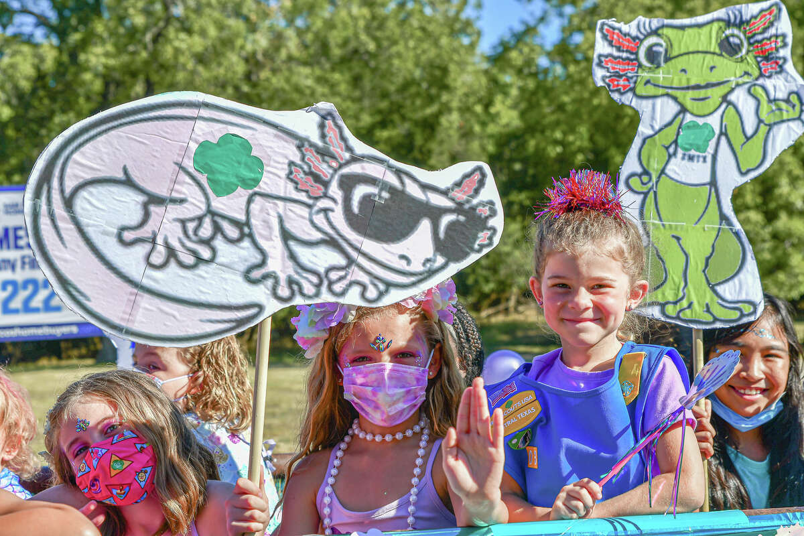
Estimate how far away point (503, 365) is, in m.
4.090
